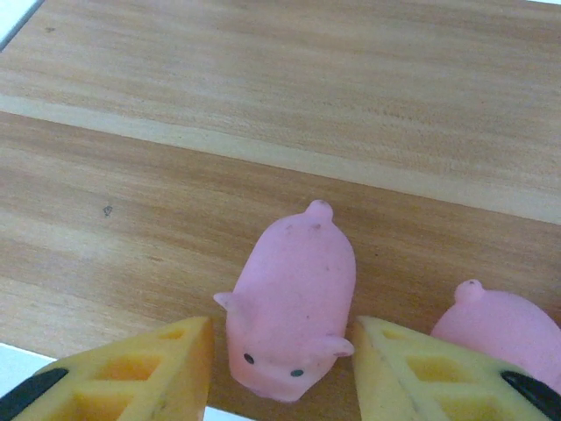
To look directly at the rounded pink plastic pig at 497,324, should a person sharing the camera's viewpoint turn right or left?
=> right
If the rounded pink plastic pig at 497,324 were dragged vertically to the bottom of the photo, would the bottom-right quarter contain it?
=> yes
